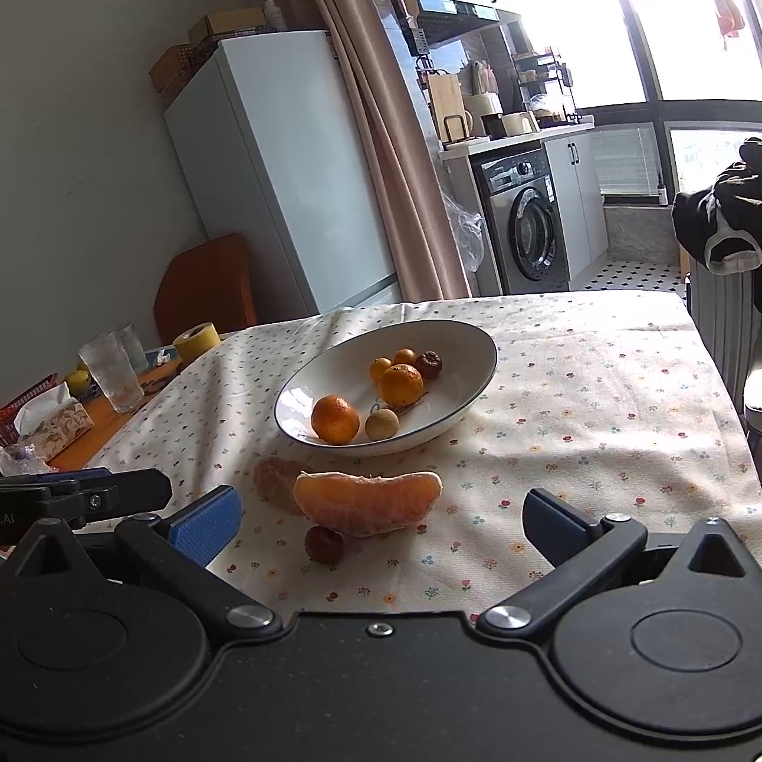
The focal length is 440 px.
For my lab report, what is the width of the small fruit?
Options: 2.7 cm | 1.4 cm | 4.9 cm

2.7 cm

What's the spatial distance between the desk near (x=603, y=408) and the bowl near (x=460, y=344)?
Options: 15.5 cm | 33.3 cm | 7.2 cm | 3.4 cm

15.5 cm

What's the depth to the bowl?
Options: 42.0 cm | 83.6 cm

42.0 cm

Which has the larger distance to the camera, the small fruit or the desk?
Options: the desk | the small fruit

the desk

